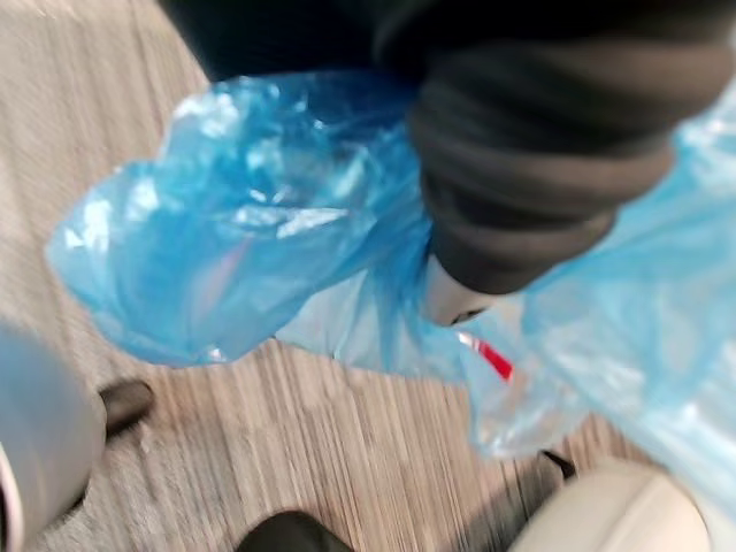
3D distance between the surface at (584,100) and the surface at (345,354) (mm): 132
camera-nearest of the surface at (584,100) and the surface at (183,487): surface at (584,100)
the surface at (258,100) z distance from camera (mm): 75
extra camera distance the surface at (345,354) compared to the surface at (209,282) (mm): 57
closest to lens, the surface at (198,488) or the surface at (252,209): surface at (252,209)
true distance the surface at (209,282) to the surface at (252,209) (mm): 27
